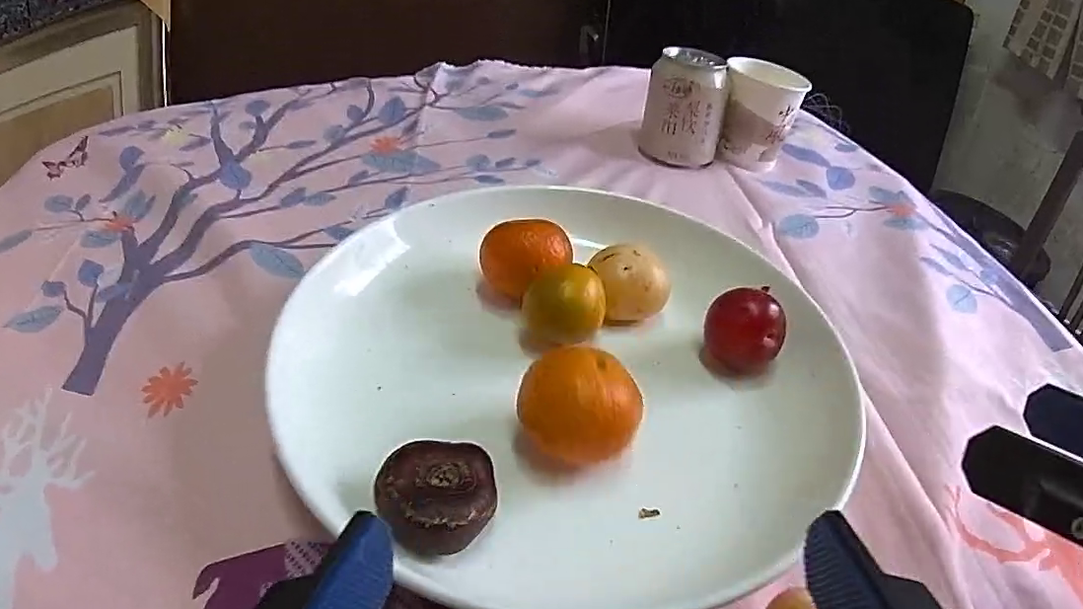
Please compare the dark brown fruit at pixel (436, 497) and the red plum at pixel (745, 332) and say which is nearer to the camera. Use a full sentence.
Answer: Of the dark brown fruit at pixel (436, 497) and the red plum at pixel (745, 332), the camera is closer to the dark brown fruit.
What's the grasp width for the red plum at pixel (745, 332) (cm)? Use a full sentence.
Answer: The breadth of the red plum at pixel (745, 332) is about 4cm.
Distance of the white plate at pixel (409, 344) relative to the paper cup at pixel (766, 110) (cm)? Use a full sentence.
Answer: The Euclidean distance from the paper cup at pixel (766, 110) to the white plate at pixel (409, 344) measures 34cm.
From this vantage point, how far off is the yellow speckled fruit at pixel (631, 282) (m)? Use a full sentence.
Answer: The distance between the lens and the yellow speckled fruit at pixel (631, 282) is 0.29m.
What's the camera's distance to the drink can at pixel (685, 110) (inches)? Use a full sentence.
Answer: In this image, the depth of the drink can at pixel (685, 110) is roughly 17in.
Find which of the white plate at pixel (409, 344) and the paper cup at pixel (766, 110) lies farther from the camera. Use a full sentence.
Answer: Of the white plate at pixel (409, 344) and the paper cup at pixel (766, 110), the more distant from the viewpoint is the paper cup.
